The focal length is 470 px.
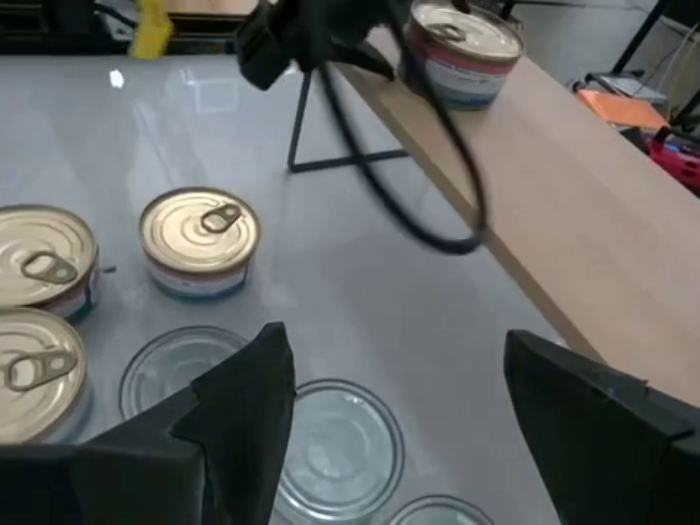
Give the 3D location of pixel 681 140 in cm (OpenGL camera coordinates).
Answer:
(141.1, 51.8, -194.6)

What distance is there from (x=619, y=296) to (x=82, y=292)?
0.328 metres

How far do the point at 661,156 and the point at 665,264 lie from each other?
196.8cm

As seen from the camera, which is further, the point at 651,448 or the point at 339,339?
the point at 339,339

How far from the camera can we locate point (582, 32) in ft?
11.502

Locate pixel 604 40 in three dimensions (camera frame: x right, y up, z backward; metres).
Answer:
(1.931, 1.687, -3.489)

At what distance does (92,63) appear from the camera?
0.522 metres

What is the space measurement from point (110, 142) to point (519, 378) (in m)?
0.463

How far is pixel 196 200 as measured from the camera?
36.9cm

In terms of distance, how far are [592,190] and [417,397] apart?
19.2cm

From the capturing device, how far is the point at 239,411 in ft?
0.230

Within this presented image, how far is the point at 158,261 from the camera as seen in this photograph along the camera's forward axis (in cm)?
33.1

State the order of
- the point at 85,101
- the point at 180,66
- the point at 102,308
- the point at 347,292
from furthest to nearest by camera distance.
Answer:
1. the point at 180,66
2. the point at 85,101
3. the point at 347,292
4. the point at 102,308

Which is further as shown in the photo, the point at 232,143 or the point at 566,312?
the point at 232,143

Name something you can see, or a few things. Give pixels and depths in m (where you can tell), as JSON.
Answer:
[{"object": "tins", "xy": [199, 239], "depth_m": 0.348}, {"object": "table", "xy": [500, 328]}]

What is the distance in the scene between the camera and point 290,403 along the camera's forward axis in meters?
0.099

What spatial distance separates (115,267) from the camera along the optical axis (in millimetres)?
362

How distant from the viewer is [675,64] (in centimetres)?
287.5
